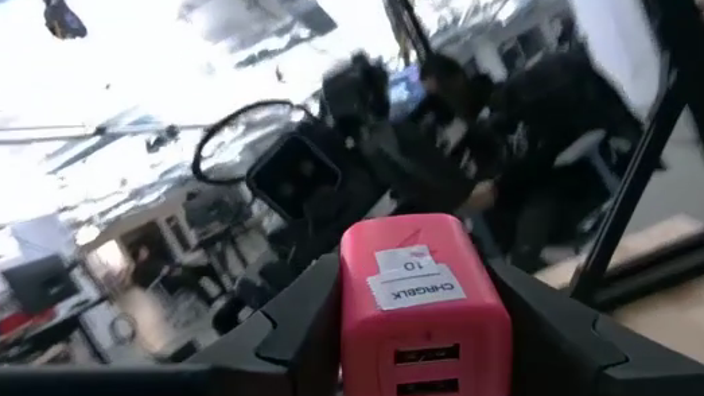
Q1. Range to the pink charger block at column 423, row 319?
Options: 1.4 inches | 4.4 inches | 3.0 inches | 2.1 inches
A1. 3.0 inches

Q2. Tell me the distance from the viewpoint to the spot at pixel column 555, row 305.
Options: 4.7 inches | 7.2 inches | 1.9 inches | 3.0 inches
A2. 3.0 inches

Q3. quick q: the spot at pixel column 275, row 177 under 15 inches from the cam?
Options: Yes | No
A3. Yes

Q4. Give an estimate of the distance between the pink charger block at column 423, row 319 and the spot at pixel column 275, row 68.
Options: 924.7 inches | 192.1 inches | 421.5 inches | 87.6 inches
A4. 192.1 inches

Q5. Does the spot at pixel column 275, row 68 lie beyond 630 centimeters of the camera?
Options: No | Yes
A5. No

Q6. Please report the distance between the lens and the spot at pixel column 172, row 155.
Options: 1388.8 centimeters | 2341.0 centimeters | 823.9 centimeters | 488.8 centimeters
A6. 488.8 centimeters

